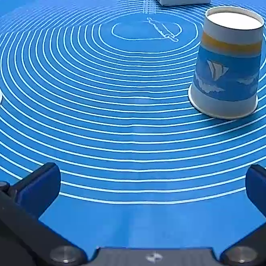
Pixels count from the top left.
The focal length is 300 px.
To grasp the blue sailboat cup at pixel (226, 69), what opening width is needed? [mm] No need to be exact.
roughly 52 mm

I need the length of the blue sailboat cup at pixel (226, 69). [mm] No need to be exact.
Around 96 mm long.

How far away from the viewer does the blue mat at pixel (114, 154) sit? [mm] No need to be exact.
It's 223 mm away.

